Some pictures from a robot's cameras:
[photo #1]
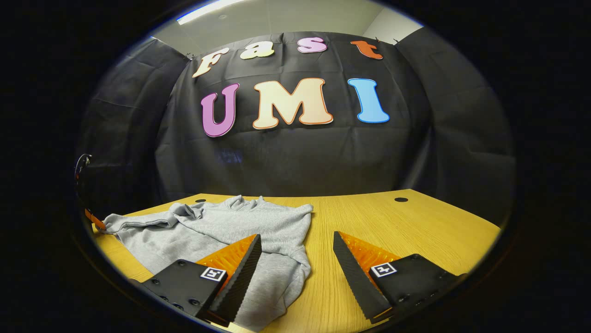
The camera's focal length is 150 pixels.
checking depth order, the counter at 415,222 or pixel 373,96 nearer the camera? the counter at 415,222
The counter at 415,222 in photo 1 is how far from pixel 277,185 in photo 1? 0.589 m
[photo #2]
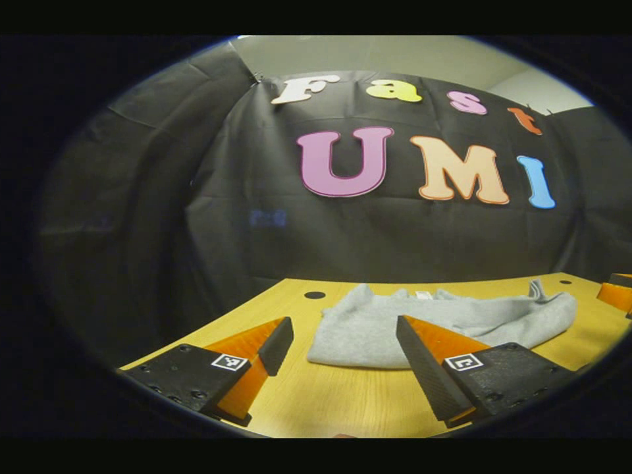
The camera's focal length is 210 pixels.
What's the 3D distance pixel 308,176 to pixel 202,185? 0.416 m
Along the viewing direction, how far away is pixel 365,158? 0.642 m
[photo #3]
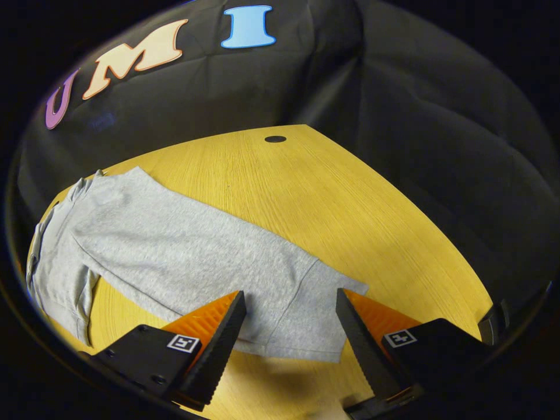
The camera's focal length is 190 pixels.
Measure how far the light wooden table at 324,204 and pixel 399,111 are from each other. 0.563 m
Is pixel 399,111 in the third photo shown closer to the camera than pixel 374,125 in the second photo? yes
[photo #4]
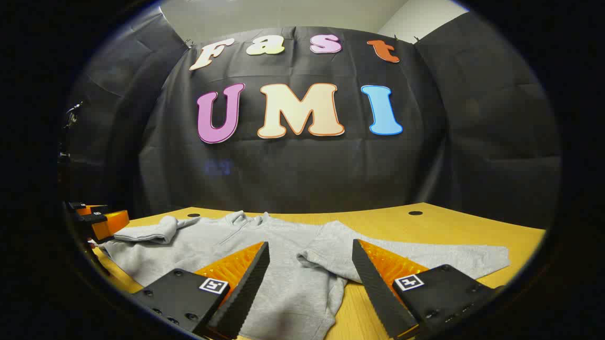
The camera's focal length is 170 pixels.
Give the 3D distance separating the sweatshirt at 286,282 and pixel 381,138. 0.711 m
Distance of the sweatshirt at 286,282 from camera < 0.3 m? yes
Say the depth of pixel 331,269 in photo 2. 0.683 m
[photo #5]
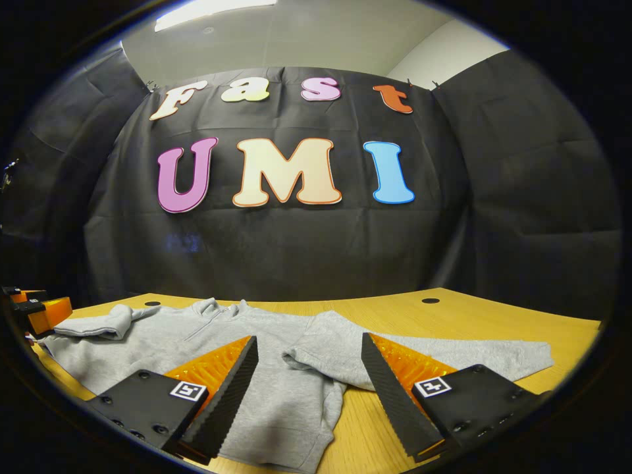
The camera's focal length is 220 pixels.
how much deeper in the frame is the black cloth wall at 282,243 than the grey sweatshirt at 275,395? 0.518 m
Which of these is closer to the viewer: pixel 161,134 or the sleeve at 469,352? the sleeve at 469,352
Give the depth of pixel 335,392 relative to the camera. 0.178 m
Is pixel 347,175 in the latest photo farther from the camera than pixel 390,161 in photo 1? yes
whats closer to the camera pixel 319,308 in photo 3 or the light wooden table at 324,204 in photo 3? pixel 319,308 in photo 3
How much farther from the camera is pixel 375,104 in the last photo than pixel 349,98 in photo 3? 0.199 m
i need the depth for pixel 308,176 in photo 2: 0.670 m
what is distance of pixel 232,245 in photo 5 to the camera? 0.673 m
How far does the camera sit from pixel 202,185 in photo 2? 0.704 m
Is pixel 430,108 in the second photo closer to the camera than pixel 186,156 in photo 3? no
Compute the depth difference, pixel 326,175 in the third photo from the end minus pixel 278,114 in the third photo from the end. -0.251 m
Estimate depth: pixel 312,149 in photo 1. 0.644 m
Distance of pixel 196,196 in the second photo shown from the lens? 0.703 m
